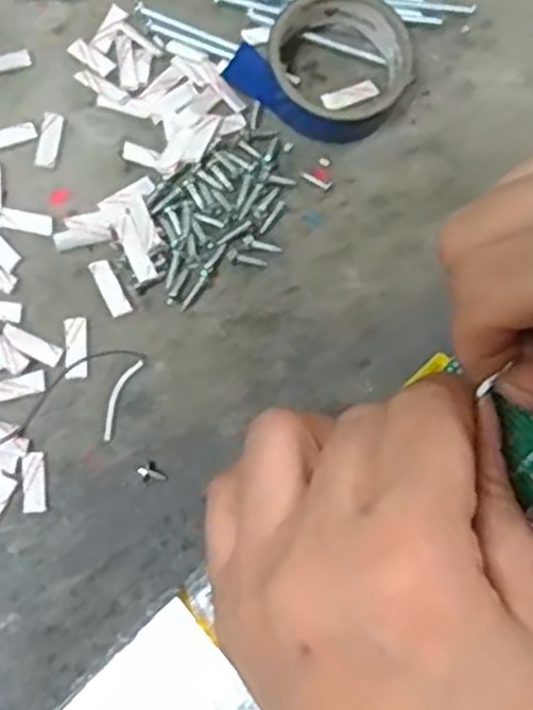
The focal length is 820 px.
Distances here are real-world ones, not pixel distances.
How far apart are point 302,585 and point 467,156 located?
19.5 cm

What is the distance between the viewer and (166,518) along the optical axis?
0.265 meters

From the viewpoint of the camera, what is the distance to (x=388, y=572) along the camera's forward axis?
0.553ft

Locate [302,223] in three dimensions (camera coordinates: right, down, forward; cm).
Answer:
(1.3, -4.8, 29.9)

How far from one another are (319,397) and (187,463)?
50mm

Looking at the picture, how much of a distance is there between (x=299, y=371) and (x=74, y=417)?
0.077 meters

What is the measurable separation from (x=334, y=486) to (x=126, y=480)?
0.320 ft

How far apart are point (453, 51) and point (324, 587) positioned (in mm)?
231

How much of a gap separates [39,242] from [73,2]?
10.1 centimetres

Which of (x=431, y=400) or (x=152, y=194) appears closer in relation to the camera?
(x=431, y=400)

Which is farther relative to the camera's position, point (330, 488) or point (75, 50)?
point (75, 50)

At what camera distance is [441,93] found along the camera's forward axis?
31.8 centimetres

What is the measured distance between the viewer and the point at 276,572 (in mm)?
182

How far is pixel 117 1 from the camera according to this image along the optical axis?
1.021ft

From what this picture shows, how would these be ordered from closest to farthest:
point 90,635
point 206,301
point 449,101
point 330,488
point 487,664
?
point 487,664 → point 330,488 → point 90,635 → point 206,301 → point 449,101

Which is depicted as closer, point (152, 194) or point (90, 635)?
point (90, 635)

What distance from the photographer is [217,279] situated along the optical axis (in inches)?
11.32

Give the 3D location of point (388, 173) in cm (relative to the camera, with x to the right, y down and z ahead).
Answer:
(4.4, -6.7, 30.8)

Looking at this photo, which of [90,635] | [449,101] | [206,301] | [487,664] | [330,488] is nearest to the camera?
[487,664]

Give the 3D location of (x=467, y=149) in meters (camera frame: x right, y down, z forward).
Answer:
(0.075, -0.077, 0.314)

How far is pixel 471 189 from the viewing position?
31.1cm

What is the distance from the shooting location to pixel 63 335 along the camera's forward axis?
275 millimetres

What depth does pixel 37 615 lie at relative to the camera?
252 millimetres
